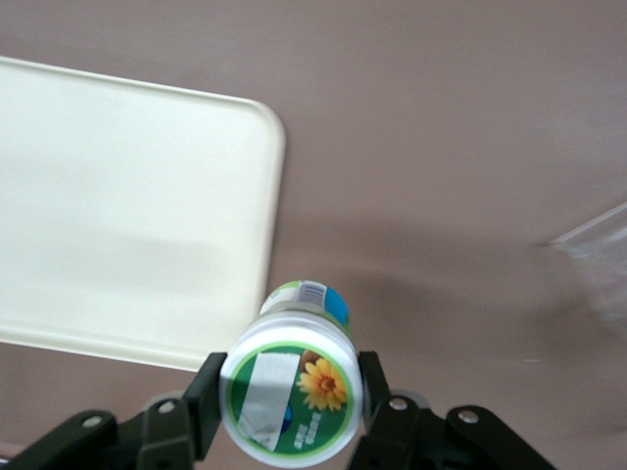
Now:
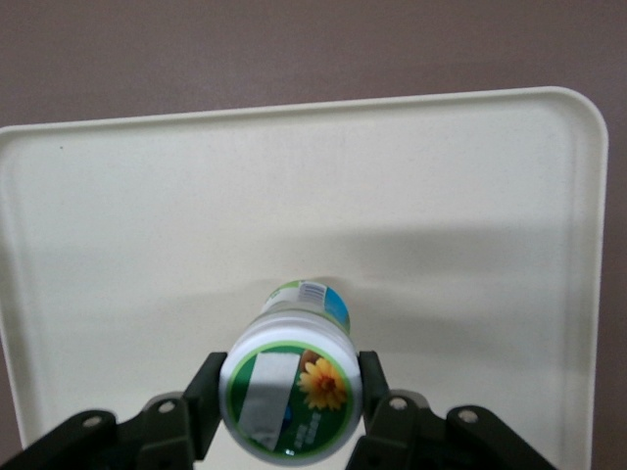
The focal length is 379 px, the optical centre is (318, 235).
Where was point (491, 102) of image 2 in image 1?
[224, 101]
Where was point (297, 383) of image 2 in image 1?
moved
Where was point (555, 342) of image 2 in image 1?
[250, 273]
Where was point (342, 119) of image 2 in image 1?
[123, 90]
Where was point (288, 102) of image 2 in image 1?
[87, 68]
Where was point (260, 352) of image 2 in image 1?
moved
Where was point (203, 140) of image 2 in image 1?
[22, 80]
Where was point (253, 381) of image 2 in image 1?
moved
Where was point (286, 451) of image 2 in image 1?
moved
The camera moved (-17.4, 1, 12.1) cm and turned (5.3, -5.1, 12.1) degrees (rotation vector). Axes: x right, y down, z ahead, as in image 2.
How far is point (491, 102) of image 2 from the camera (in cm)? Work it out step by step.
Match in image 1: (224, 101)
Lens distortion: small
Corrected for the turn = (224, 101) rotated by (-5.3, 5.1, -12.1) degrees = (240, 159)
Shift in x = 240 − 491 = -251 px
Pixels from centre = 240 − 318 = -78 px
Depth = (focal length × move right − pixels from centre × move ahead) ÷ shift = (379 × (-17.4) − (-78) × 12.1) ÷ (-251) = (-6594.6 − (-943.8)) ÷ (-251) = -5650.8 ÷ (-251) = 22.5 cm
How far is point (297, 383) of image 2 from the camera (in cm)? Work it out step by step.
Match in image 1: it moved, so can't triangulate
Depth ≈ 13.4 cm
